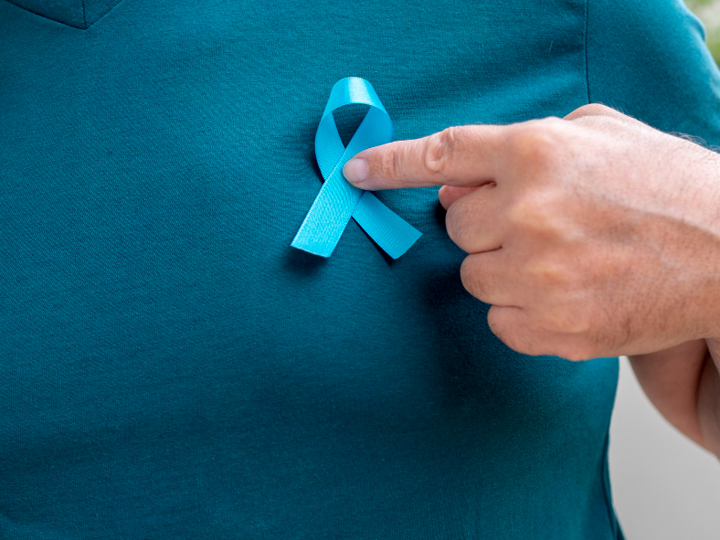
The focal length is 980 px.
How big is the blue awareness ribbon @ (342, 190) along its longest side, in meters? 0.065m.
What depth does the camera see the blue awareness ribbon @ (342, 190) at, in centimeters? 35.6cm.
